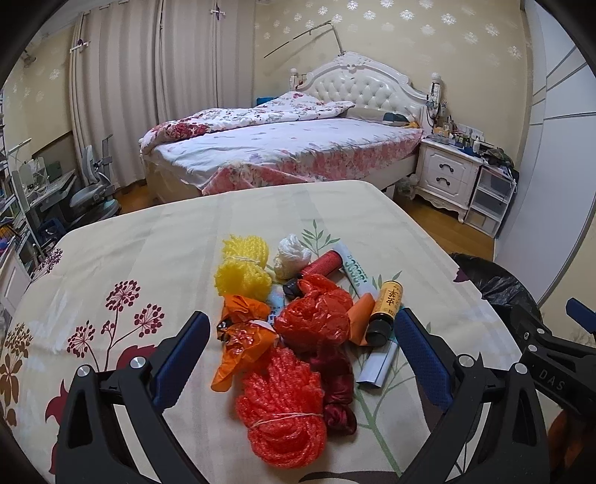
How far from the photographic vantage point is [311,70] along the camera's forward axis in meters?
2.219

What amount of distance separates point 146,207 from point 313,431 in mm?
2314

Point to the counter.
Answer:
(149,261)

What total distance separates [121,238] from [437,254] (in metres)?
0.515

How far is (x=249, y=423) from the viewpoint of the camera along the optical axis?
0.104 metres

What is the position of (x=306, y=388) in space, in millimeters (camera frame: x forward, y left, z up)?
(112, -3, -78)

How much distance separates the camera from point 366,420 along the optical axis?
13.2 cm

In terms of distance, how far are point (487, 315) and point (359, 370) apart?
173 millimetres

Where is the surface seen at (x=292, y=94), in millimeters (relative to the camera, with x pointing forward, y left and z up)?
(2206, 107, 1811)

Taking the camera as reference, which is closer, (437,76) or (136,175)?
(437,76)

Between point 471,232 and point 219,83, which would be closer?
point 471,232

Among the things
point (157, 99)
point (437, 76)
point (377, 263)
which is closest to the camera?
point (377, 263)

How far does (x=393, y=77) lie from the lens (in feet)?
5.319

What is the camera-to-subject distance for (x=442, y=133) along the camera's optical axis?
1.522m

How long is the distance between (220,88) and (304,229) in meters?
3.071

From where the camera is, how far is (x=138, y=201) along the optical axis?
191.5cm

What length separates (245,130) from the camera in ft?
3.781

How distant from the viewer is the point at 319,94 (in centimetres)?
225.1
